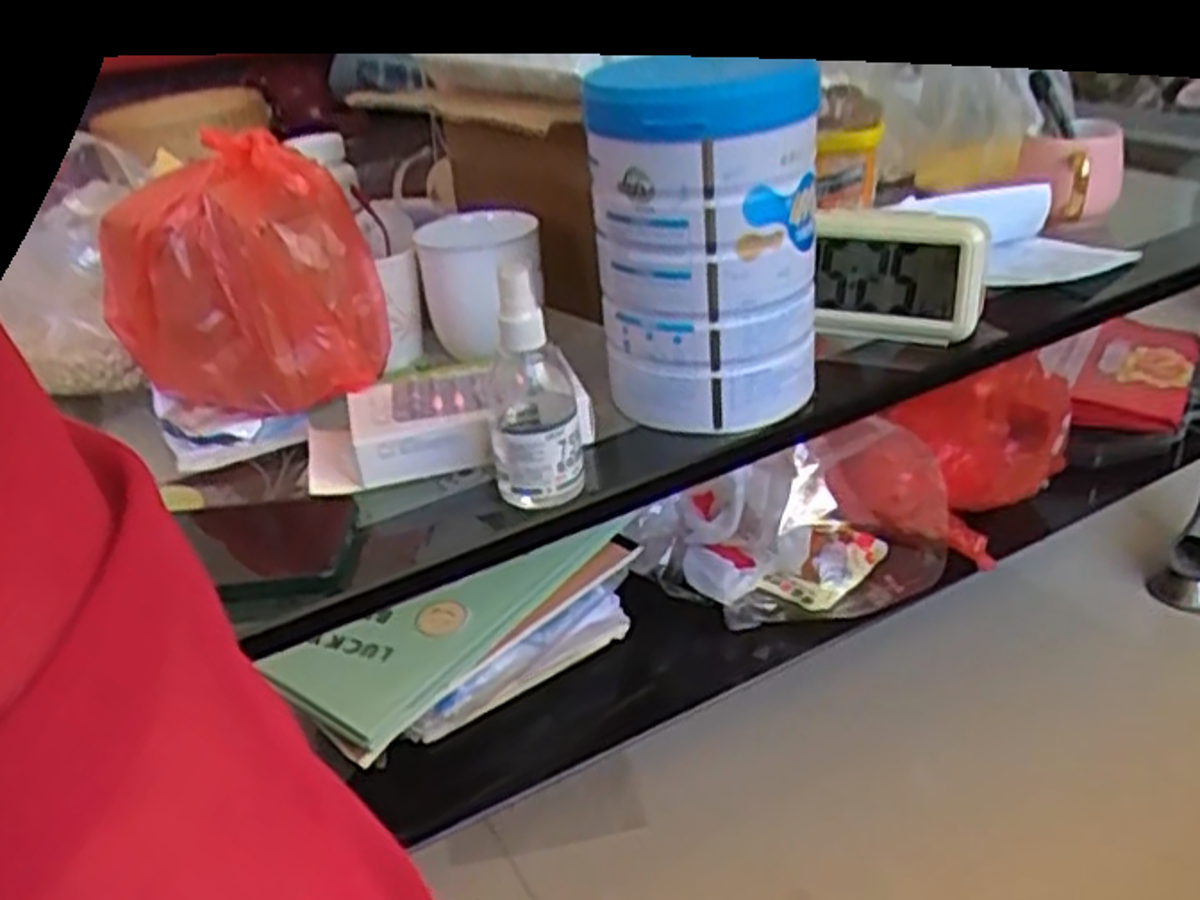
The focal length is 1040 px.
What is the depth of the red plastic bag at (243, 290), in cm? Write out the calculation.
Edge pixels: (103, 275), (379, 277)
Actual size ≈ 16.0 cm
Size in pixels = sqrt((379 - 103)^2 + (277 - 275)^2) = 276 px
Depth = focal length * actual size / size in pixels = 1040 * 16.0 / 276 = 60.3 cm
